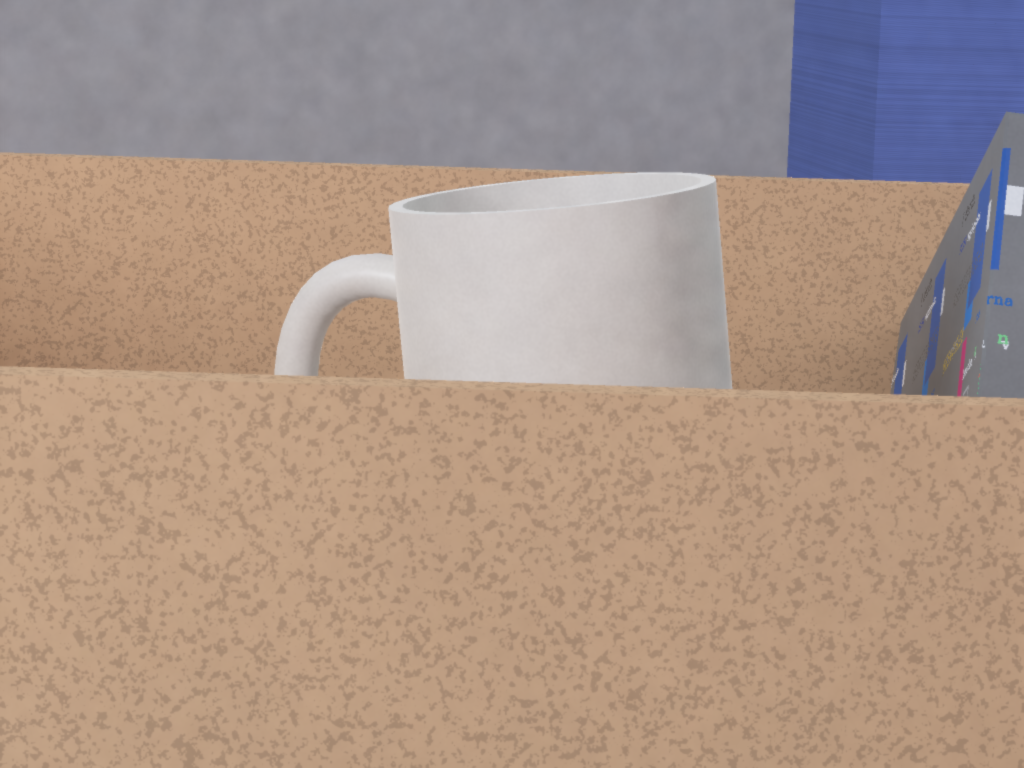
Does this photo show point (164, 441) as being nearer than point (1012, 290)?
Yes

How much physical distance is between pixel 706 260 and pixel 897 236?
0.224 metres

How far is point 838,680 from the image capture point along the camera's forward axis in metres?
0.505

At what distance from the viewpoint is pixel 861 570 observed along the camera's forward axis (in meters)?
0.502

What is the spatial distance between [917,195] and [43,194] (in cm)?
24.1

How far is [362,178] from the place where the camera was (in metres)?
0.885

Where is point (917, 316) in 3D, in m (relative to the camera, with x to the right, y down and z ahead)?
(0.107, -0.018, 0.850)

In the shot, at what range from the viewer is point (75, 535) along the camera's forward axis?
0.501 metres

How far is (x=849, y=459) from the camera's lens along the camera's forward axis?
1.638 feet

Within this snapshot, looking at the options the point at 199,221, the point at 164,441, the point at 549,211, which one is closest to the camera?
the point at 164,441

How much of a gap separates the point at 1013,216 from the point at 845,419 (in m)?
0.227

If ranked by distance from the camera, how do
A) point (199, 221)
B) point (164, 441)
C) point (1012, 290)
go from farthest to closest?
point (199, 221) > point (1012, 290) > point (164, 441)

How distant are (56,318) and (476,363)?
0.840ft

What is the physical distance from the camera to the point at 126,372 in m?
0.503

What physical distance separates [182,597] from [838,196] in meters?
0.418

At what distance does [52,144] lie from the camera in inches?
152.11

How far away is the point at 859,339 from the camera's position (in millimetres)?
892

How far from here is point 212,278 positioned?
889mm

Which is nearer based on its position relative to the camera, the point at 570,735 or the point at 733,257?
the point at 570,735

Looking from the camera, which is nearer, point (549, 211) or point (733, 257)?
point (549, 211)

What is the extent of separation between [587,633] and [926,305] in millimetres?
347

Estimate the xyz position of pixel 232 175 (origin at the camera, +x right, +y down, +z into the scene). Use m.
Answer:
(-0.077, -0.057, 0.884)

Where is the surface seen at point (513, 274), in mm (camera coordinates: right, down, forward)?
(0, -22, 657)
